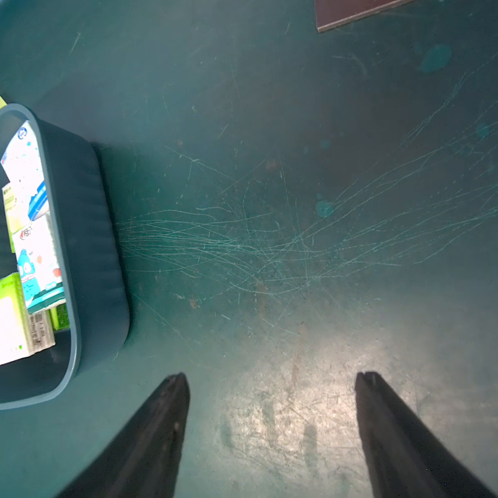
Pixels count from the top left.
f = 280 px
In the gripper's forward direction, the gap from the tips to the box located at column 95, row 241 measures 16.7 cm.
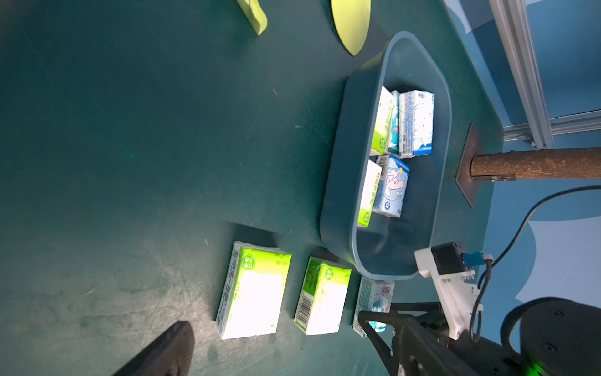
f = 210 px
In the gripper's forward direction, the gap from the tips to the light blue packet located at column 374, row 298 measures 13.4 cm.
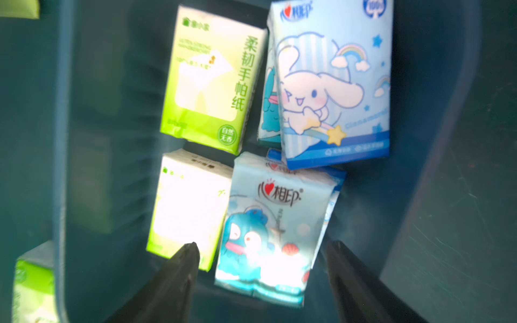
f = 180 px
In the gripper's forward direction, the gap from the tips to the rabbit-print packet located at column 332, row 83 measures 3.0 cm.
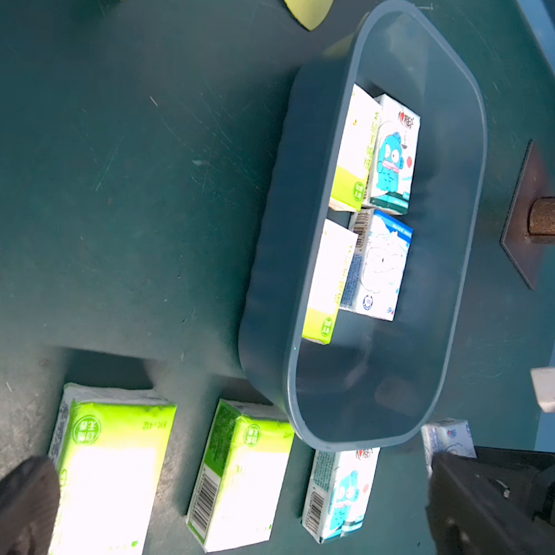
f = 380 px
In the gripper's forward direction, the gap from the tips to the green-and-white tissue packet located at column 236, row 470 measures 7.6 cm.
